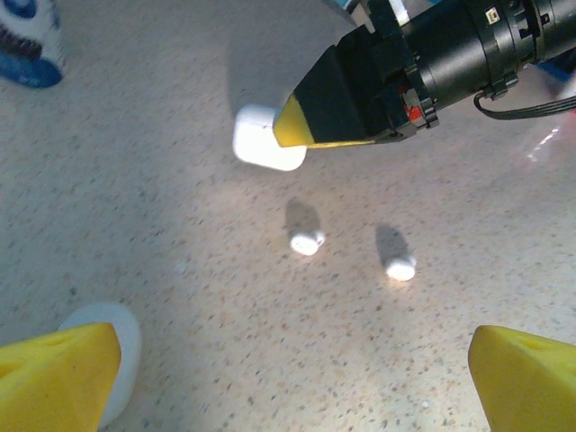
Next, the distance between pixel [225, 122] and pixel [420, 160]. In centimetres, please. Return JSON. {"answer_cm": 19.8}
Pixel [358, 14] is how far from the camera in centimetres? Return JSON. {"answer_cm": 23.0}
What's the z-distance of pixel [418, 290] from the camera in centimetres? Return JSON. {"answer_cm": 25.7}
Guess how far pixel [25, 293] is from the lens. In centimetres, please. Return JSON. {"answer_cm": 20.5}
